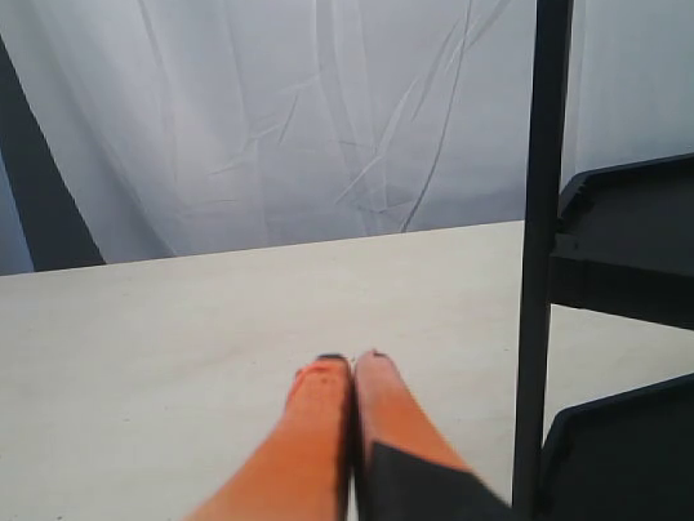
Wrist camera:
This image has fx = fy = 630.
does the camera sit more than 20 cm from the rack post at x=542, y=234
(Y/N)
Answer: Y
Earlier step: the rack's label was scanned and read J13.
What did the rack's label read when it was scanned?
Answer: The rack's label read J13.
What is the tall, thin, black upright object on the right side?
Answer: It is a black post that appears to be part of a rack holding dark trays.
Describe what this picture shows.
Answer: An orange and black gripper points over a pale, bare tabletop, with a black rack with trays on the right and a wrinkled whitish sheet hanging behind.
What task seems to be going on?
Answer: Possibly moving toward a tray rack
